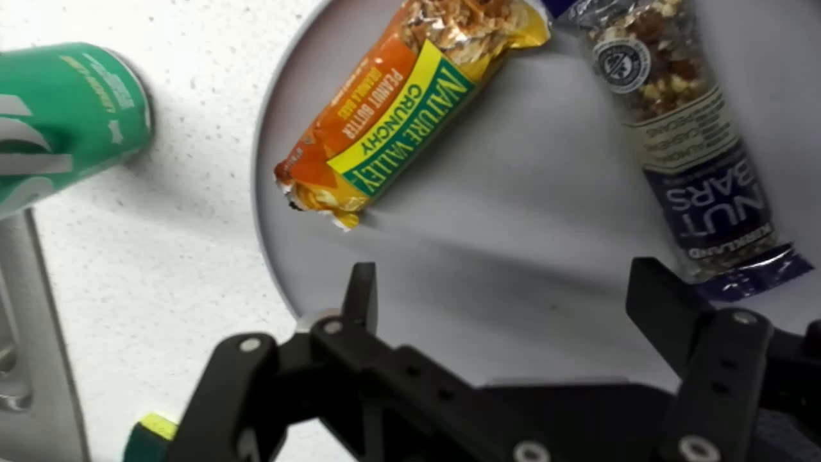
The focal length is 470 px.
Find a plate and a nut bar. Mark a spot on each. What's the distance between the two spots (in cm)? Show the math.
Plate: at (505, 231), depth: about 22.4 cm
Nut bar: at (434, 56), depth: about 16.7 cm
Difference in the image plane: about 7.3 cm
Depth difference = 22.4 - 16.7 = 5.7 cm
Distance = sqrt(difference in the image plane^2 + depth difference^2) = sqrt(7.3^2 + 5.7^2) = 9.3 cm
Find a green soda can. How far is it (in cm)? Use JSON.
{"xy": [75, 111], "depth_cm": 18.7}
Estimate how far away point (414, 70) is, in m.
0.172
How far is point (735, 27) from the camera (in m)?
0.167
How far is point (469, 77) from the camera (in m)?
0.169
